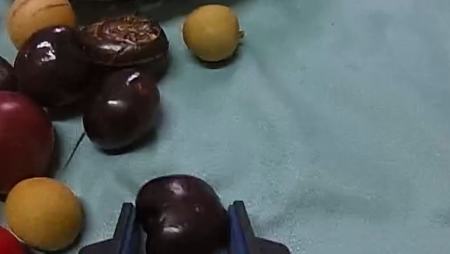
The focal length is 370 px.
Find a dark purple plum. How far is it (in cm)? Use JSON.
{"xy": [182, 230], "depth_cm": 10.7}
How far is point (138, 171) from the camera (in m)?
0.14
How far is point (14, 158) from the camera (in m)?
0.12
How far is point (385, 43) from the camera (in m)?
0.17
